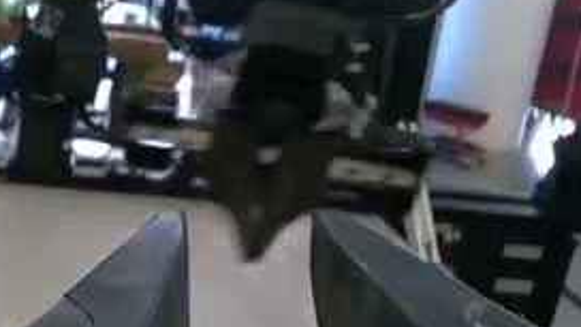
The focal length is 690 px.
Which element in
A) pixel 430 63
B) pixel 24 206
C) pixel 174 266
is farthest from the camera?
pixel 430 63

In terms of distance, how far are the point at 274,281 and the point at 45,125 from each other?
0.911 ft

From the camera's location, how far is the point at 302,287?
1.903 ft

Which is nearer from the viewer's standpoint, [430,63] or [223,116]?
[223,116]

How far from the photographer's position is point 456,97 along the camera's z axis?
4.326 m

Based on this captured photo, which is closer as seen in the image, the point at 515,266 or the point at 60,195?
the point at 60,195

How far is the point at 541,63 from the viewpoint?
169.24 inches

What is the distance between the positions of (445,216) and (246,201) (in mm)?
453

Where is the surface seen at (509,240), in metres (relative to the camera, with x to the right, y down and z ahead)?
(0.240, 0.085, 0.827)

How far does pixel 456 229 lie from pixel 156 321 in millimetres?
766

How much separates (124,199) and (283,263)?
7.07 inches

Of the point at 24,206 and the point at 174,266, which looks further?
the point at 24,206

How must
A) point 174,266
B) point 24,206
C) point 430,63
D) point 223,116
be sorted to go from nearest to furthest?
point 174,266
point 223,116
point 24,206
point 430,63

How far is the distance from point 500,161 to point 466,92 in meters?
0.448

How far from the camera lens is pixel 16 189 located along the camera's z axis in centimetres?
65.4

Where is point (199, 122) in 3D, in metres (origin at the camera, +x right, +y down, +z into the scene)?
(-0.054, -0.024, 0.404)

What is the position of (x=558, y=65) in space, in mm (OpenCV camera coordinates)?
(1541, -583, 4287)

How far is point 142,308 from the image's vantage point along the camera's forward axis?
71 mm

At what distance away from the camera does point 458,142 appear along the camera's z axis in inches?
171.75

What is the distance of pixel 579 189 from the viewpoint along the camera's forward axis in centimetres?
84.1

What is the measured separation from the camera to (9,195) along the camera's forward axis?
63.9cm

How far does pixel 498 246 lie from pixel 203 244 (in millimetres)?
371

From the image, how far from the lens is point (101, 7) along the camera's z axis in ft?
2.132
